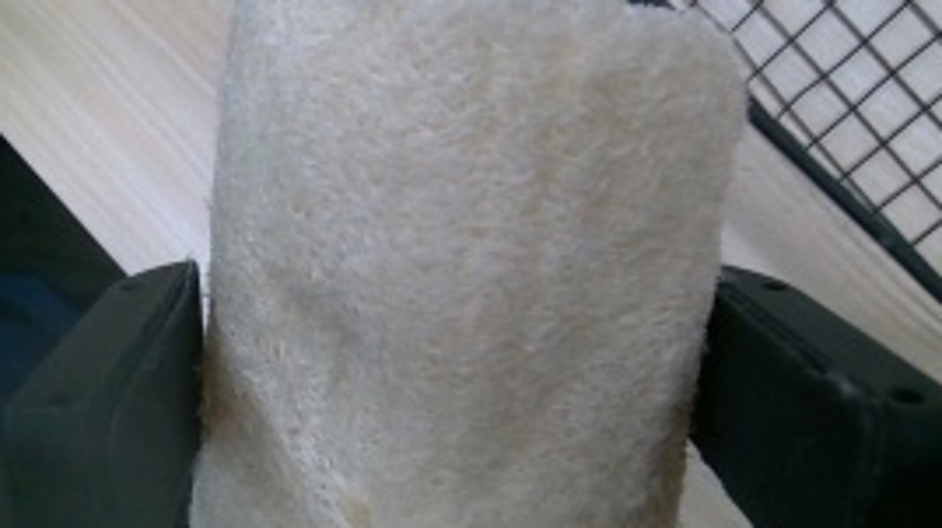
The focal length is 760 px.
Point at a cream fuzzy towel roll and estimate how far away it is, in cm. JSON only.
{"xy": [481, 131], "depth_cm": 6.7}
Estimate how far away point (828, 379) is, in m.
0.071
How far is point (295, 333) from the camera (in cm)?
7.8
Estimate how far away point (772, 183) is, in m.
0.219
